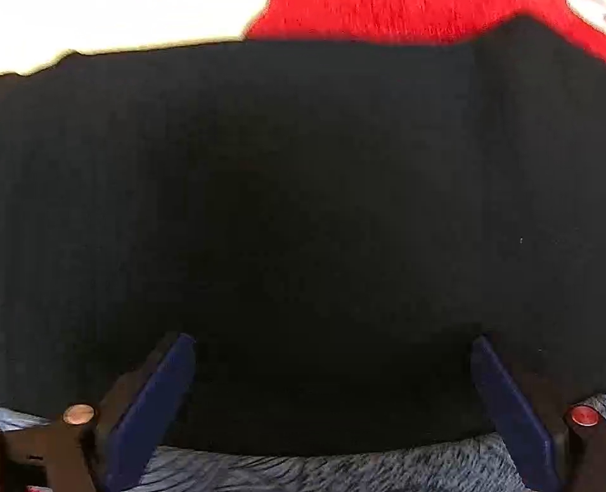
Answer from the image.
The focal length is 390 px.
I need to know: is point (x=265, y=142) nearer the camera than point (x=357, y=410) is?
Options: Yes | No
No
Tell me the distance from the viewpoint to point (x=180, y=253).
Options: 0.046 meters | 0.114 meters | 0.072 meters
0.114 meters
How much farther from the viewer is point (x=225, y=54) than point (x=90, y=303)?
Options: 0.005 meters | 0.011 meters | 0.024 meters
0.024 meters
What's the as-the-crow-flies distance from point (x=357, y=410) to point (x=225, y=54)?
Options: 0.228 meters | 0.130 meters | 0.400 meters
0.130 meters
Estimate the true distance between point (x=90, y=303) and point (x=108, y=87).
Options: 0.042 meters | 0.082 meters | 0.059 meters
0.082 meters
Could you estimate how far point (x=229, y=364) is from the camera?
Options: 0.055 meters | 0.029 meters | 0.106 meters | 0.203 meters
0.106 meters
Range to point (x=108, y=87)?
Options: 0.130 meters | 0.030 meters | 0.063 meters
0.130 meters
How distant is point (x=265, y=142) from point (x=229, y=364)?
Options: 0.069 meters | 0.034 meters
0.069 meters
